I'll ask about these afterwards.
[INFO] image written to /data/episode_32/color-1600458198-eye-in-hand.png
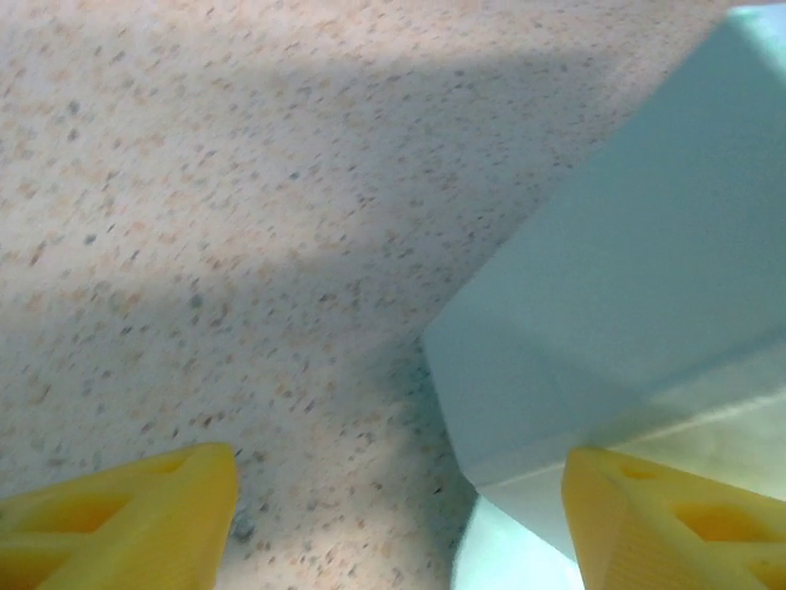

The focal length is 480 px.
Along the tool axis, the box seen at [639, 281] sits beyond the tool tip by 5mm.
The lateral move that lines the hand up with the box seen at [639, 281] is 40mm to the right.
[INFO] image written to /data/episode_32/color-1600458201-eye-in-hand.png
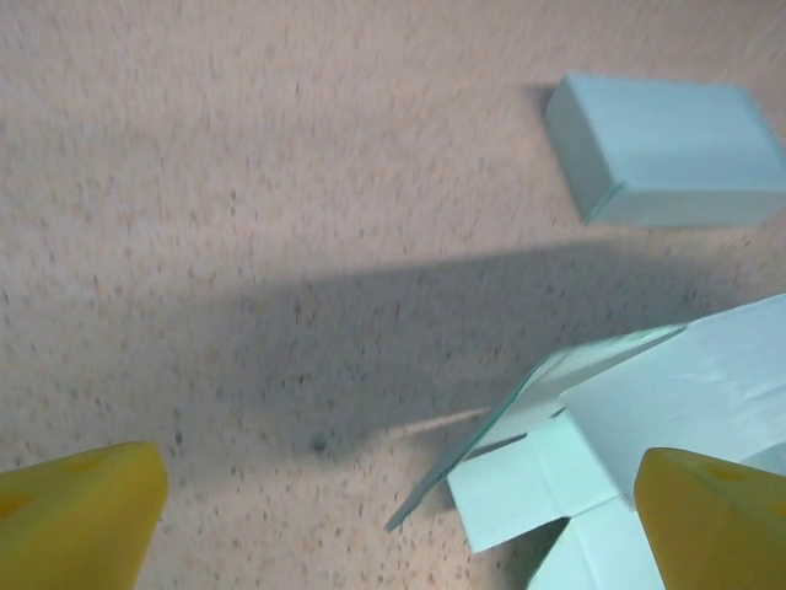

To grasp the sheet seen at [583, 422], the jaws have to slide right.
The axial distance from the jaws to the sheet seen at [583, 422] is 50mm.
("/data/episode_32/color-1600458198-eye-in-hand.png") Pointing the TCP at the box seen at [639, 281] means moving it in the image up.
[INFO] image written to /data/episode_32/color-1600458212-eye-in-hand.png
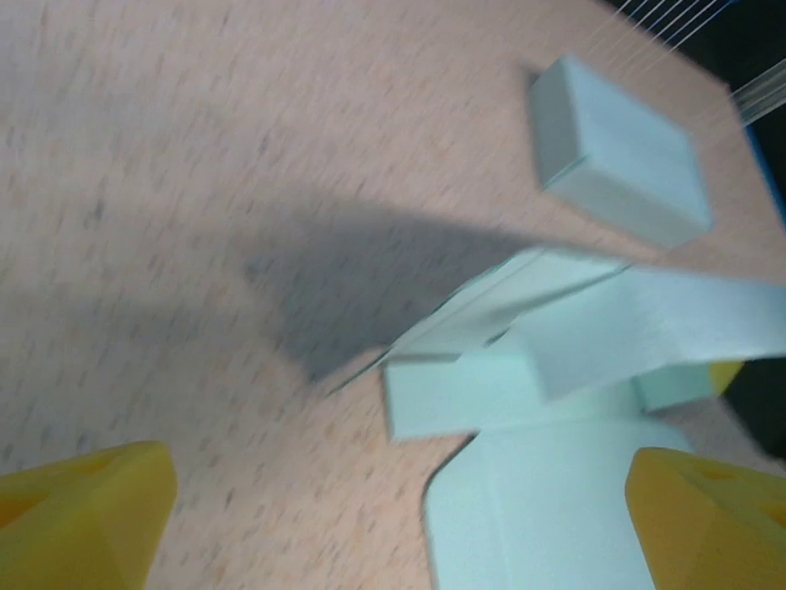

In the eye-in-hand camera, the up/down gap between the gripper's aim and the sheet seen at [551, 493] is 135mm down.
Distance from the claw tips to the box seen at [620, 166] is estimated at 317mm.
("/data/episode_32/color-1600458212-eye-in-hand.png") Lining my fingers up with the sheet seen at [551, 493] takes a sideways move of 81mm to the right.
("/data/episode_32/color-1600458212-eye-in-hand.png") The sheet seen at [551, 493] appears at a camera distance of 251mm.
